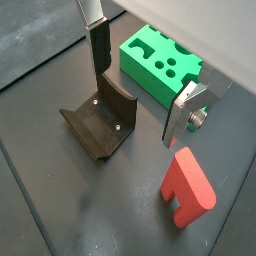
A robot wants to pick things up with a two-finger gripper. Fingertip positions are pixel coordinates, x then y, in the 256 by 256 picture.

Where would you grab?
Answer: [[170, 158], [206, 220]]

